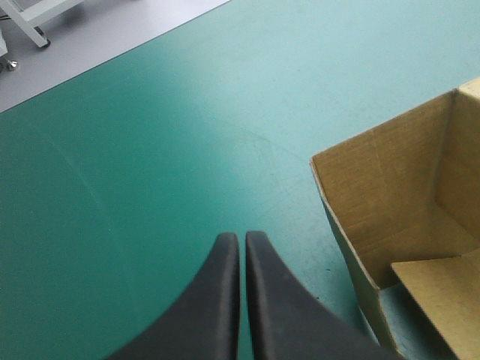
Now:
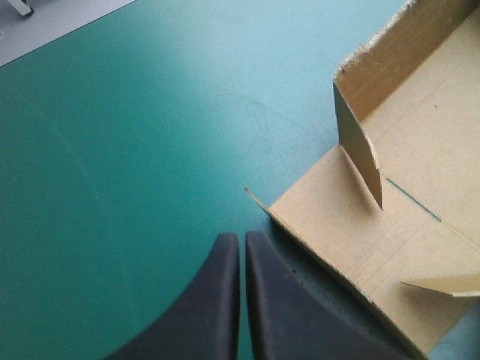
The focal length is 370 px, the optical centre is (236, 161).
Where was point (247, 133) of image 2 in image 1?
[253, 167]
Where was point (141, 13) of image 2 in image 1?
[154, 53]
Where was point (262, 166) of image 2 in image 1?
[268, 200]
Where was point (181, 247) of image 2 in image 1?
[189, 279]
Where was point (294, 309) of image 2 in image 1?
on the gripper
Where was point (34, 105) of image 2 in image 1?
[52, 140]
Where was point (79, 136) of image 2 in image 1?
[93, 169]
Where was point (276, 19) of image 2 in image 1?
[281, 59]
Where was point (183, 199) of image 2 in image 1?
[192, 231]
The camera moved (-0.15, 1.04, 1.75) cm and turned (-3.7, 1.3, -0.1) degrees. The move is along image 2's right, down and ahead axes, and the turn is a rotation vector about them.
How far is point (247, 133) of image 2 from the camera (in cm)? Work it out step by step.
Same point in image 1: (253, 167)
Lens distortion: small
Without the rotation = (253, 167) rotated by (3.7, -1.3, 0.1) degrees = (245, 143)
Disparity in y = 143 - 133 = 10 px
Pixels from centre = 143 - 161 = -18 px
Depth = (focal length × move down - pixels from centre × move ahead) / disparity = (370 × 1.04 - (-18) × 1.75) / 10 = (384.8 - (-31.5)) / 10 = 416.3 / 10 = 41.6 cm
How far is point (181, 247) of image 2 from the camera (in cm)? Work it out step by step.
Same point in image 1: (189, 279)
Lens distortion: small
Without the rotation = (189, 279) rotated by (3.7, -1.3, 0.1) degrees = (181, 253)
Disparity in y = 253 - 247 = 6 px, too small to triangulate
Depth ≈ 37.7 cm
